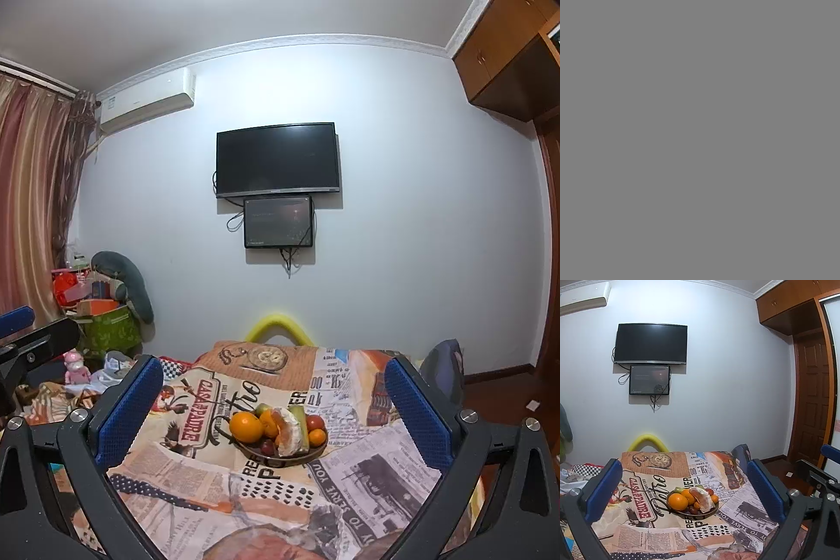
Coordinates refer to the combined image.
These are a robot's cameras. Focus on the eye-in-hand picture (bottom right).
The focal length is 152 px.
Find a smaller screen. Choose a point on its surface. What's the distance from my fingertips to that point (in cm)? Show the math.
Where the fingertips would meet: at (684, 456), depth ≈ 13.1 cm
Smaller screen: at (649, 380), depth ≈ 138.8 cm
Ahead = object depth - fingertip depth = 138.8 - 13.1 = 125.7 cm
Right of the fingertips ≈ -33.5 cm
Down from the fingertips ≈ -37.7 cm
Total distance = √(ahead² + right² + down²) = √(125.7² + (-33.5)² + (-37.7)²) = 135.4 cm
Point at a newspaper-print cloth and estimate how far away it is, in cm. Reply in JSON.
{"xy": [660, 534], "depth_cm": 34.1}
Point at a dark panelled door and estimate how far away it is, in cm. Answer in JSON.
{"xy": [812, 400], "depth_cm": 153.0}
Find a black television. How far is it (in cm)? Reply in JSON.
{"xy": [651, 343], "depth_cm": 134.2}
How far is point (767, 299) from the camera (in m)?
1.329
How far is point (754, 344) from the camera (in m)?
1.665
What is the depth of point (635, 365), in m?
1.343
